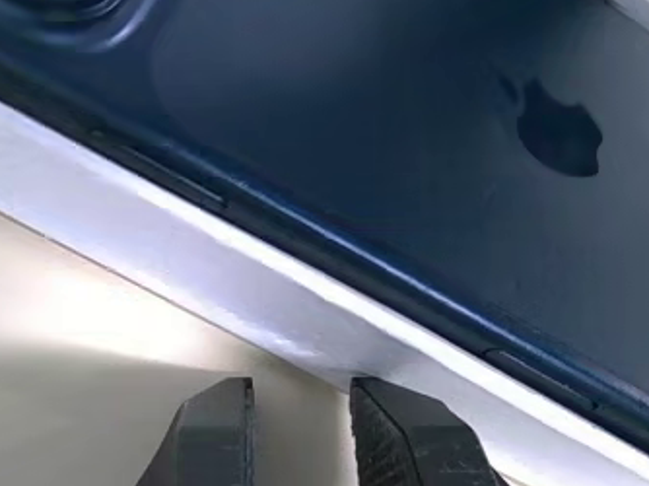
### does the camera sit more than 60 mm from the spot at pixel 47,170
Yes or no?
Yes

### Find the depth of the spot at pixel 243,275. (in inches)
The camera is 3.5 in from the spot at pixel 243,275.

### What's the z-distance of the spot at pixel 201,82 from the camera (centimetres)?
It's about 8.7 cm away.

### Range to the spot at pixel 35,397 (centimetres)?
9.1 cm or so.

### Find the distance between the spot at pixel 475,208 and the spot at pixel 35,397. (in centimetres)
They're about 5.9 cm apart.

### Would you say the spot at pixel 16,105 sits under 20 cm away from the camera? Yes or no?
Yes

